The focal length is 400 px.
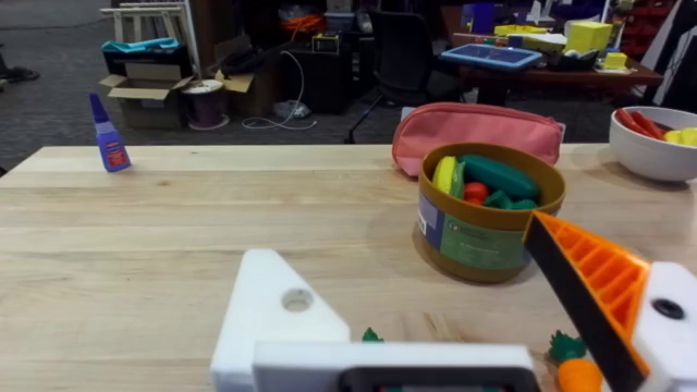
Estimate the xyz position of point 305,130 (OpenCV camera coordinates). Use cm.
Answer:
(-29.1, -50.8, 288.8)

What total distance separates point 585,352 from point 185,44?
3.569m

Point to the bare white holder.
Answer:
[272, 316]

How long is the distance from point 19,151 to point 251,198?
9.985 feet

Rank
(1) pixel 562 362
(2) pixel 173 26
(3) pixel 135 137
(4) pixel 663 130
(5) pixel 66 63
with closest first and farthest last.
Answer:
(1) pixel 562 362
(4) pixel 663 130
(3) pixel 135 137
(2) pixel 173 26
(5) pixel 66 63

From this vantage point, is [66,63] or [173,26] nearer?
[173,26]

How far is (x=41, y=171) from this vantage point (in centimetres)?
59.3

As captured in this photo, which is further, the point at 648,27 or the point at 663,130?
the point at 648,27

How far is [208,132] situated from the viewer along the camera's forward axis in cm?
287.1

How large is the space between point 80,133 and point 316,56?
1.860 meters

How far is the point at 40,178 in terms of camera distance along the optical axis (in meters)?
0.578

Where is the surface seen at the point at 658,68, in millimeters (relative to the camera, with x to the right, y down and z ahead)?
(1899, -800, 2407)

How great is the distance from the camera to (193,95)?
2818 millimetres

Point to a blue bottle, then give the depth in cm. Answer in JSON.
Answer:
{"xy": [109, 137], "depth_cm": 56.8}

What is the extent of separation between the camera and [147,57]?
2920mm

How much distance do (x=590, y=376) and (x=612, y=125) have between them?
0.436 meters

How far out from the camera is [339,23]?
363.2cm

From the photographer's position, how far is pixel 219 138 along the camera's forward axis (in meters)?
2.780

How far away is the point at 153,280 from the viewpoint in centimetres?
40.4
